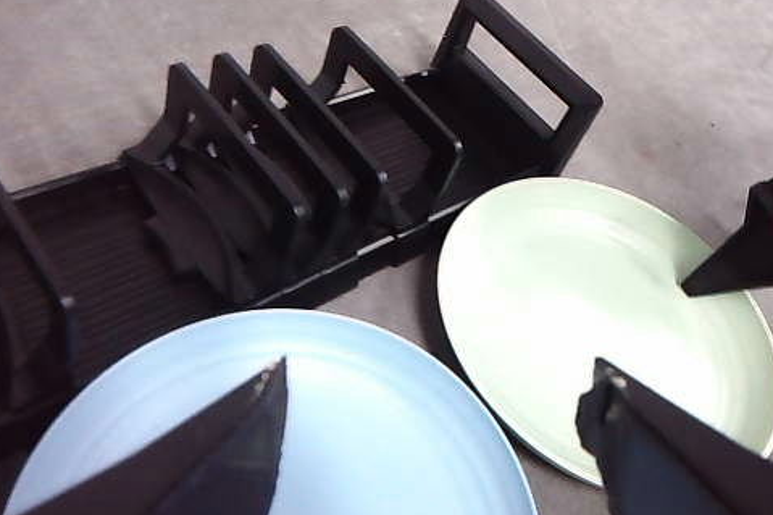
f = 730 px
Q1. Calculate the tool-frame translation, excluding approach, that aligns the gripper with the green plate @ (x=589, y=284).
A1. Right: 9.1 cm, down: 11.1 cm.

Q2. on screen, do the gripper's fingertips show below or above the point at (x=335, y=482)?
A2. Above.

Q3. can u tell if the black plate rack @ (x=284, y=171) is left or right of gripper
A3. Left.

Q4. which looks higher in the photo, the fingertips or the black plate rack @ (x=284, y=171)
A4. The black plate rack @ (x=284, y=171).

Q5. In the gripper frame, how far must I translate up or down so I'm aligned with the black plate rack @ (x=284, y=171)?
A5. Down: 2.1 cm.

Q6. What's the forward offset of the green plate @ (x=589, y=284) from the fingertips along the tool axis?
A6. 29.1 cm.

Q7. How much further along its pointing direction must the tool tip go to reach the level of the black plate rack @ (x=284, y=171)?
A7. 22.0 cm.

